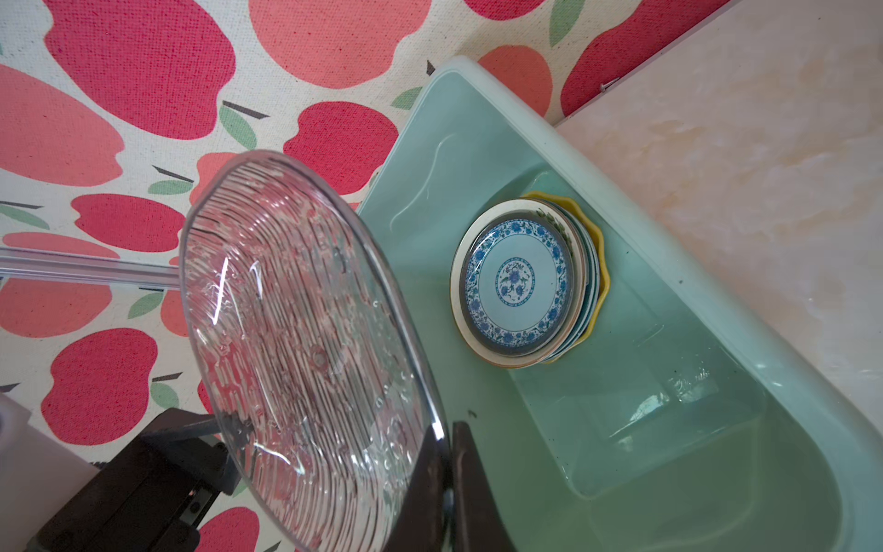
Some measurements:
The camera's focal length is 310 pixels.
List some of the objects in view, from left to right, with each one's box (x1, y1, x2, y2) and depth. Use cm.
1. blue floral plate: [451, 199, 587, 368], 35.8 cm
2. yellow scalloped plate: [524, 191, 611, 350], 34.9 cm

